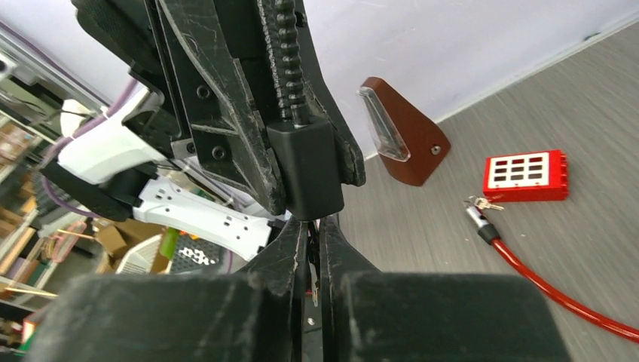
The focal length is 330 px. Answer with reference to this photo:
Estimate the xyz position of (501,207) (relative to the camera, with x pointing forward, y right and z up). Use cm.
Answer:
(47.8, 26.6, -3.8)

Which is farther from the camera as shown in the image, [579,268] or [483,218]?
[483,218]

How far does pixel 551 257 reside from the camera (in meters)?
0.40

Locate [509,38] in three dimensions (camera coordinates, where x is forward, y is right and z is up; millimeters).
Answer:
(619, 360, 274)

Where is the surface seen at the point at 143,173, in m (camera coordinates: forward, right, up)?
(0.473, -0.259, 0.013)

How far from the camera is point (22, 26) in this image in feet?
1.92

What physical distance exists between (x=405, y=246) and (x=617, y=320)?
267mm

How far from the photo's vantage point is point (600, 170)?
0.43m

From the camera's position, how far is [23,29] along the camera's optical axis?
23.24 inches

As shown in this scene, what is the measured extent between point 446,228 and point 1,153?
4.13m

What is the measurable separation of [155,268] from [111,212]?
0.71 metres

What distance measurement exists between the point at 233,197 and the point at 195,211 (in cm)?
39.9

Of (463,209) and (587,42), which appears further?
(587,42)

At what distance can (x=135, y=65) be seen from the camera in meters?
0.24

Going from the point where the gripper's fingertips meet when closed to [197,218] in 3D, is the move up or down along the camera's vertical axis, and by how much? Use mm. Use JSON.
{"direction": "down", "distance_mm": 37}

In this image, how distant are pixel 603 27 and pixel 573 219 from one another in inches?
17.28

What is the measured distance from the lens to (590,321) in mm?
346

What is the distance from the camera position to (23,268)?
112.83 inches

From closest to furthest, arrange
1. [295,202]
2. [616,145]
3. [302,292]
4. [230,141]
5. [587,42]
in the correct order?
[302,292], [295,202], [230,141], [616,145], [587,42]

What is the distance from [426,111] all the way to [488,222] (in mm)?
348

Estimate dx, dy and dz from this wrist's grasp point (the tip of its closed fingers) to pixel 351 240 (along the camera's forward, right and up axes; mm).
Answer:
(469, 60, -94)

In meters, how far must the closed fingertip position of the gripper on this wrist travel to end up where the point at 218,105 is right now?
0.07

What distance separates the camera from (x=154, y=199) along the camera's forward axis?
47.1cm

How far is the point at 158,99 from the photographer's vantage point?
10.36 inches

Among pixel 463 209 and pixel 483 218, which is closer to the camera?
pixel 483 218

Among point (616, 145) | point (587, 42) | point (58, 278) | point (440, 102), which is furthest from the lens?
point (58, 278)

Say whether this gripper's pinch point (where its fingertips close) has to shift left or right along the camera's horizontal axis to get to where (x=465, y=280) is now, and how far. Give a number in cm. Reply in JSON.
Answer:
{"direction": "right", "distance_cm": 1.8}
